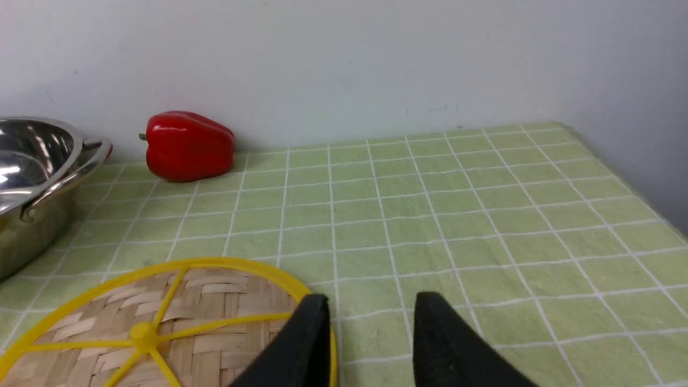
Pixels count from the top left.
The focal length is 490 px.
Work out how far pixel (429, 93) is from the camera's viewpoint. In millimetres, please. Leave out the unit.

580

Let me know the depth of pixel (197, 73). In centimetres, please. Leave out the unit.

54.7

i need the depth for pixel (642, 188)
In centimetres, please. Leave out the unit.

67.7

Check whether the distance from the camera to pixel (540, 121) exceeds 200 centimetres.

Nope

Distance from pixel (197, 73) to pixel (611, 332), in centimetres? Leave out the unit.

47.1

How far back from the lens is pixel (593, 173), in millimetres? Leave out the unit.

501

